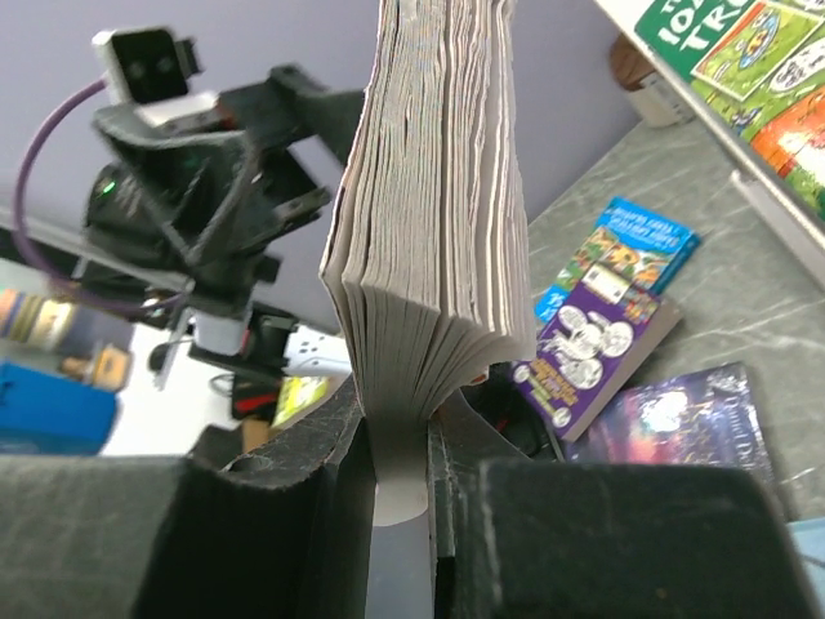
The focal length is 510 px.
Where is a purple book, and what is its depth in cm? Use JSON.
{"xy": [611, 323], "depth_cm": 60.6}
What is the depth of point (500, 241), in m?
0.10
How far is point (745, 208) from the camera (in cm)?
58.0
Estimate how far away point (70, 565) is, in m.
0.03
